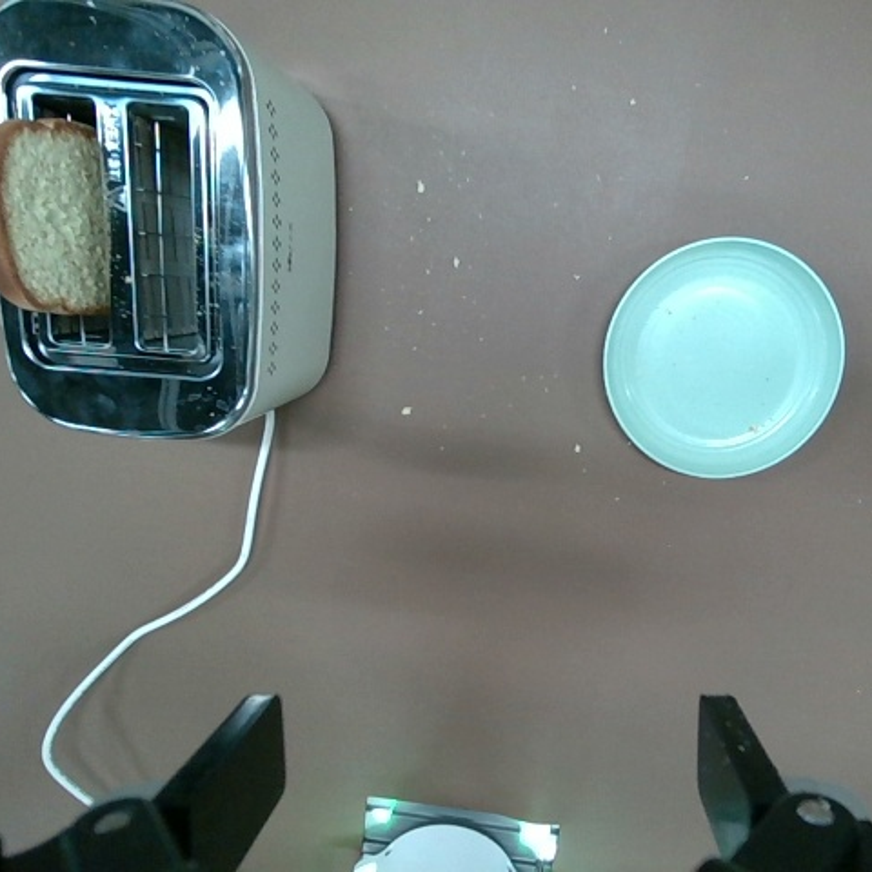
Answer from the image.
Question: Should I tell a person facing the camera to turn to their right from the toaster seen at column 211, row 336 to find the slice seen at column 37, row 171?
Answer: yes

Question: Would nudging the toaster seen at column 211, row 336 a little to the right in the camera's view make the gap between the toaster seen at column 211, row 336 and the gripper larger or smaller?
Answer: smaller

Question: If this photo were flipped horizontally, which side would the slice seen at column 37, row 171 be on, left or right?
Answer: right

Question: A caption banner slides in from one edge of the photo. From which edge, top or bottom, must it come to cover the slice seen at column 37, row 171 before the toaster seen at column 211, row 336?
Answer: top

